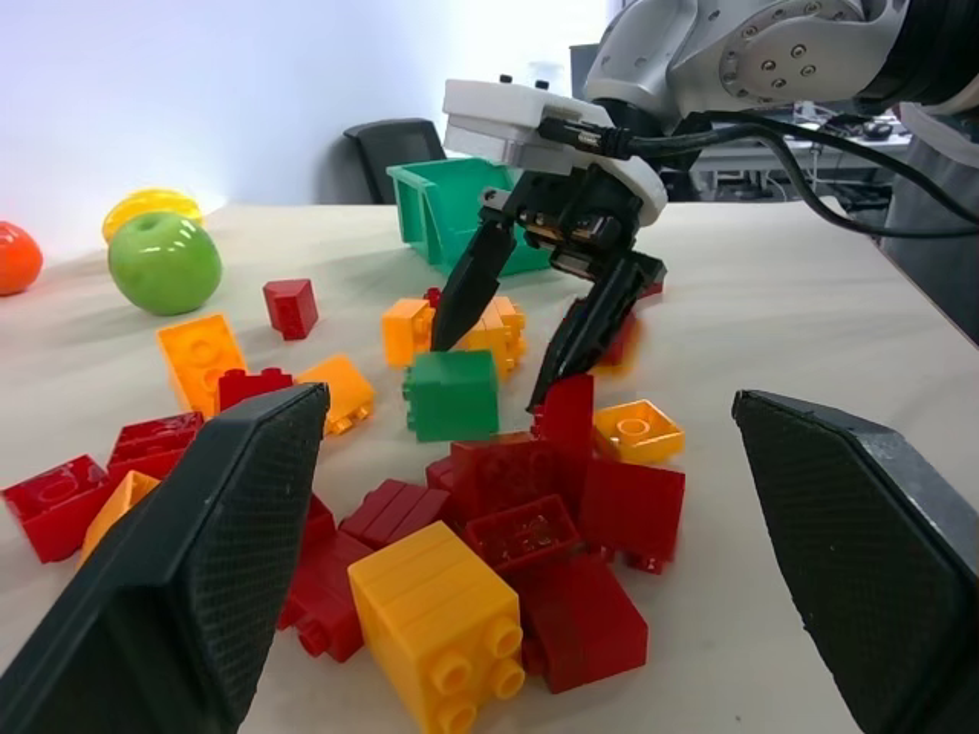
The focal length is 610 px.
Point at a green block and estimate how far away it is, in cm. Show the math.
Pixel: (450, 386)
Edges: (406, 398), (496, 394)
Apparent size = sqrt((496 - 406)**2 + (398 - 394)**2) = 90 px
Actual size ~ 4.2 cm
Distance = focal length * actual size / apparent size = 610 * 4.2 / 90 = 28.5 cm
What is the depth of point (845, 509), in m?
0.074
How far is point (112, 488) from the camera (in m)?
0.228
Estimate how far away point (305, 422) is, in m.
0.092
